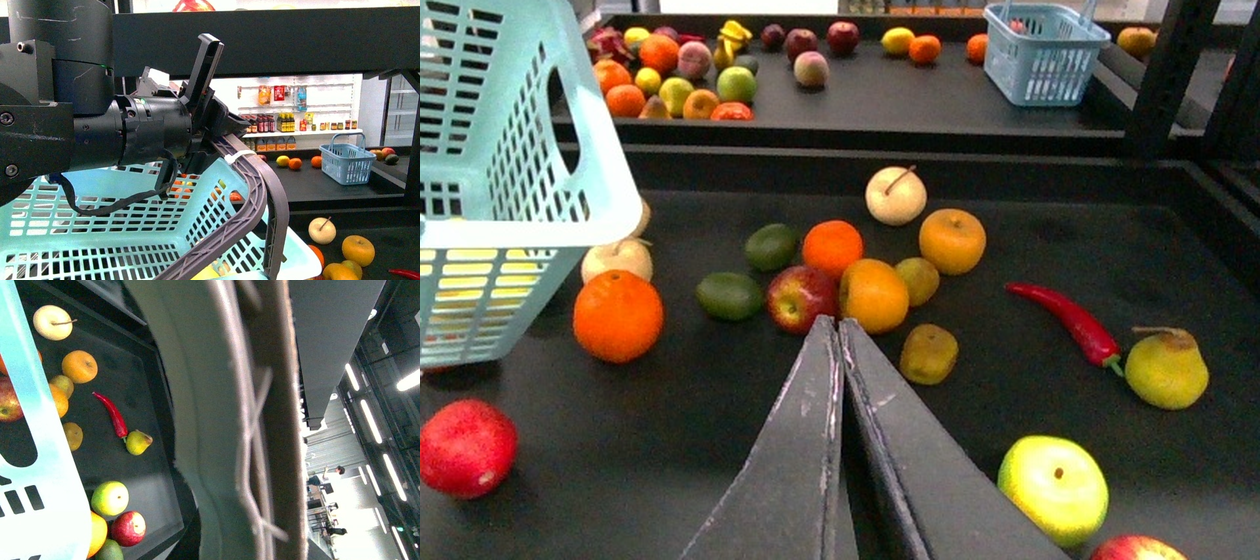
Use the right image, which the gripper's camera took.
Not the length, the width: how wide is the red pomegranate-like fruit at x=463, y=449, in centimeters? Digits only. 8.6
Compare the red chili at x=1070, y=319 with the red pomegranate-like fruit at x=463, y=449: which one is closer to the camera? red pomegranate-like fruit
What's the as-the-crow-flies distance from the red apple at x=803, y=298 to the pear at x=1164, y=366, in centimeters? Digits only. 37.5
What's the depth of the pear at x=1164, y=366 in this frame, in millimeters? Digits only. 604
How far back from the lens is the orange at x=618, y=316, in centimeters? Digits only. 63.3
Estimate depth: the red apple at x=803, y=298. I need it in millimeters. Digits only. 677
